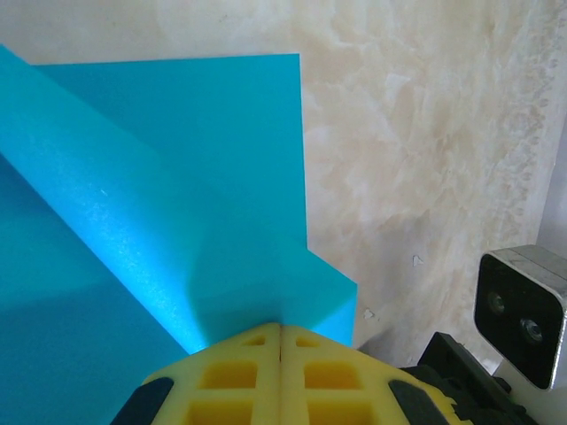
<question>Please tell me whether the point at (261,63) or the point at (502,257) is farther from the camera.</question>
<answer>The point at (502,257)</answer>
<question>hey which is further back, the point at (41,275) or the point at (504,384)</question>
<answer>The point at (504,384)</answer>
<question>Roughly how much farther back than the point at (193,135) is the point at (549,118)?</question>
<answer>32.3 cm</answer>
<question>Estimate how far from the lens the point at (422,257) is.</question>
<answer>20.9 cm</answer>
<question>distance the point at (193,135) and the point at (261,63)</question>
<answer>2.9 cm</answer>
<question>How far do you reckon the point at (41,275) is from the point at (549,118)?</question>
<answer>51.8 cm</answer>
